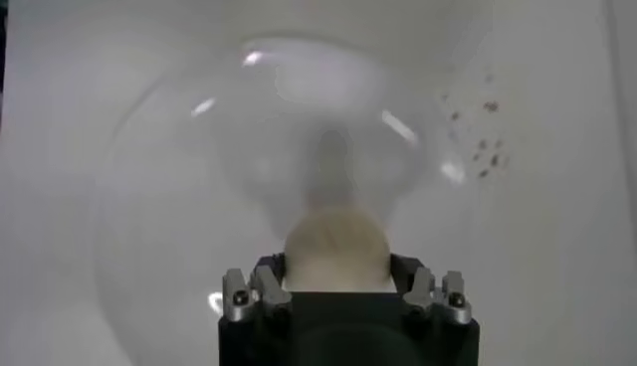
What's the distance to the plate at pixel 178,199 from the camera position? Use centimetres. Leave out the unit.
27.7
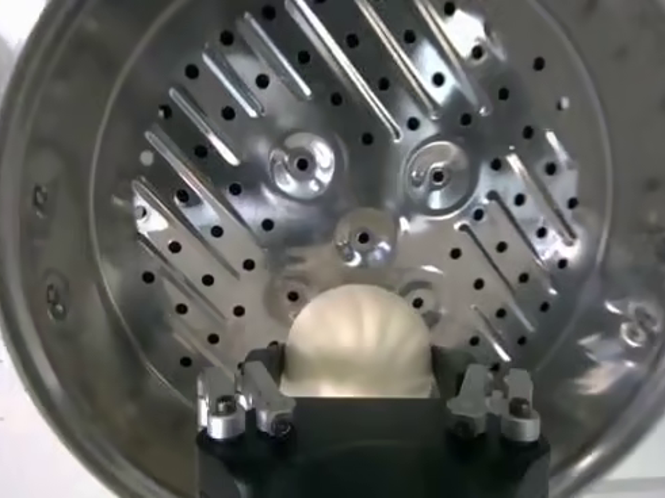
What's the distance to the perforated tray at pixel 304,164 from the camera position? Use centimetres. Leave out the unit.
23.4
